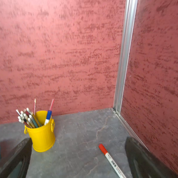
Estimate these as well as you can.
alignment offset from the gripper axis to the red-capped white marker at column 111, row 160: 11.2 centimetres to the right and 26.9 centimetres down
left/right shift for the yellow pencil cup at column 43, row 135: 12.7 centimetres to the left
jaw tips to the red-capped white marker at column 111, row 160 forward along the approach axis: 13.7 centimetres
